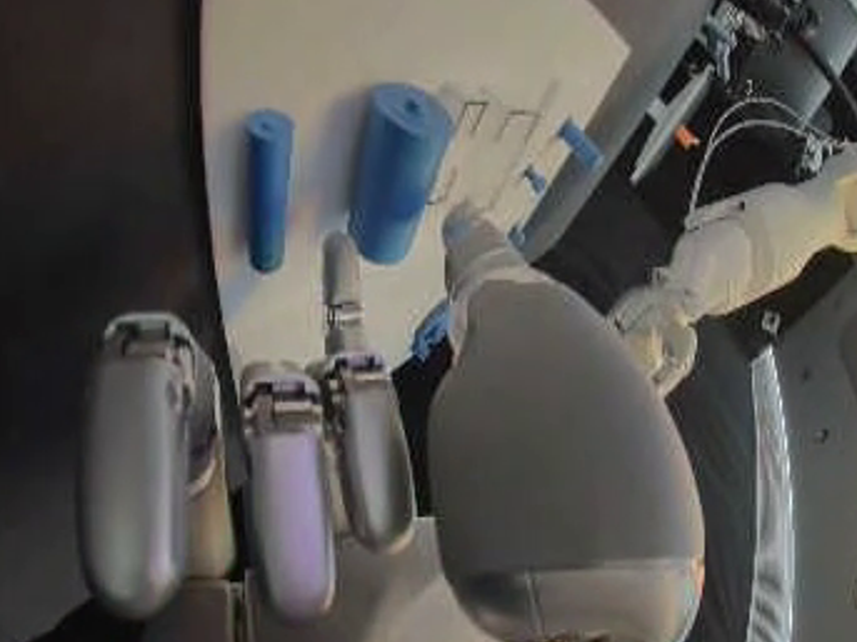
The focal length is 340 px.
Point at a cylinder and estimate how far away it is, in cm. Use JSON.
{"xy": [406, 136], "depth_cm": 10.9}
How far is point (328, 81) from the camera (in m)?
0.103
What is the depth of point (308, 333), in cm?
21.1
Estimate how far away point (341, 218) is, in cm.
16.0
